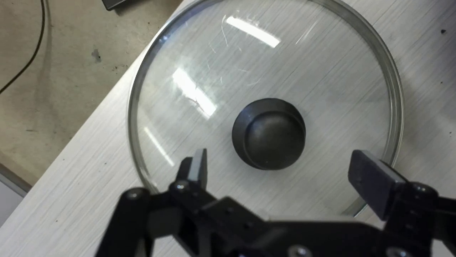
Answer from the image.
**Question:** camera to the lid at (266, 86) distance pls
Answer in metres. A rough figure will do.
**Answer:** 0.24 metres

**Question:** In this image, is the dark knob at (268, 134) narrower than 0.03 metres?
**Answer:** No

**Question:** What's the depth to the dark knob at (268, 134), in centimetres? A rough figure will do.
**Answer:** 19 centimetres

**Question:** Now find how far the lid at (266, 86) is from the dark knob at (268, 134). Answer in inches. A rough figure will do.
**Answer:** 3 inches

